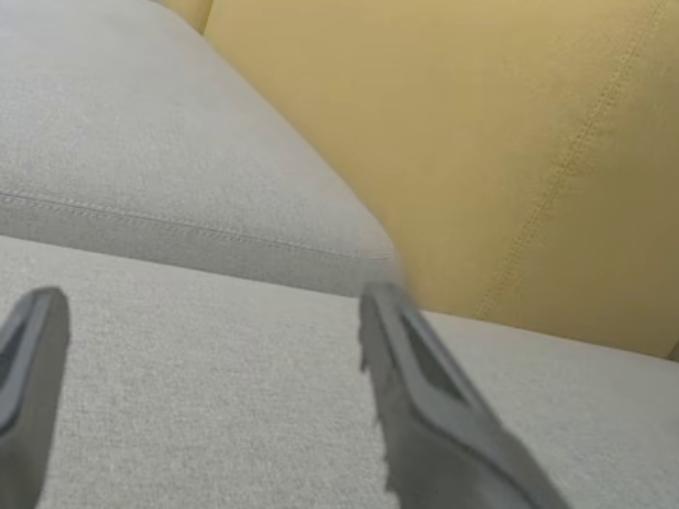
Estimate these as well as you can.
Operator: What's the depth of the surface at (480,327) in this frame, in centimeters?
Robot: roughly 61 centimeters
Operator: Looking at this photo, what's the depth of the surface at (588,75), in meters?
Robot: roughly 0.73 meters
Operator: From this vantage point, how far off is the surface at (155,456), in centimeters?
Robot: roughly 30 centimeters
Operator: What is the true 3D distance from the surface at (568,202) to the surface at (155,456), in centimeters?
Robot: roughly 55 centimeters
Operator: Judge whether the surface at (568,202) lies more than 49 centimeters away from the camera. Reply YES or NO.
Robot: YES
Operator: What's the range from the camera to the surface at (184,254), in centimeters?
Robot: roughly 64 centimeters
